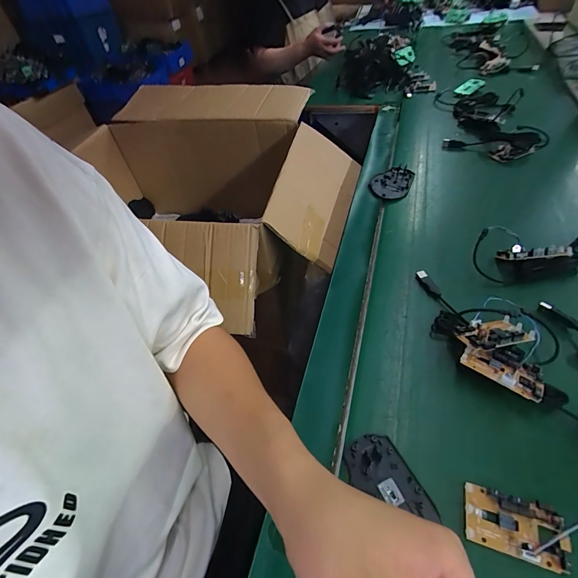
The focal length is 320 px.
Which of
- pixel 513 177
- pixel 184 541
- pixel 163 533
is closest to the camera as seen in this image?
pixel 163 533

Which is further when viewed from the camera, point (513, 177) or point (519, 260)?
point (513, 177)

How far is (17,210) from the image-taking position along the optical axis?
172 millimetres

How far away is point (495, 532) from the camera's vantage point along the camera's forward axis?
0.909 ft

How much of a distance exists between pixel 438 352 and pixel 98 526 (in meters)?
0.379

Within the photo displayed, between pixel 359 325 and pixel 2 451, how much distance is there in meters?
0.364

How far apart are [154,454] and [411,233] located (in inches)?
18.91

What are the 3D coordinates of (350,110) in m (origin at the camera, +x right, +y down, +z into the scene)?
(0.177, -0.511, 0.927)

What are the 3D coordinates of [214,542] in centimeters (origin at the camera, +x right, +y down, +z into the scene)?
(-9.1, 31.1, 39.7)

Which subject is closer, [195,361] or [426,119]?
[195,361]

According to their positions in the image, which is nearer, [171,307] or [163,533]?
[171,307]

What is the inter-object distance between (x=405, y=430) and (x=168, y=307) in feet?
0.882

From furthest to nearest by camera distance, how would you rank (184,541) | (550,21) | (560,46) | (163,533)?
(550,21), (560,46), (184,541), (163,533)

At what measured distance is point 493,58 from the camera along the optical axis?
1.054 m

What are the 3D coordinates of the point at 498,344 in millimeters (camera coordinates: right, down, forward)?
(235, 62, 363)

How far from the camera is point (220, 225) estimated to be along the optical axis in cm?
50.8

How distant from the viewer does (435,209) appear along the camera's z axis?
1.930ft

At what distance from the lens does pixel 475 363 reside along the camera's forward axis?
0.358 m

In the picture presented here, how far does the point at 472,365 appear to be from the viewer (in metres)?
0.355

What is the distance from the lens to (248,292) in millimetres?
514

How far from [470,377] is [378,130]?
65.0cm

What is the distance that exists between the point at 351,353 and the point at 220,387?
186 mm

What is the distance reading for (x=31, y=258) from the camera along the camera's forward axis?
0.589 feet
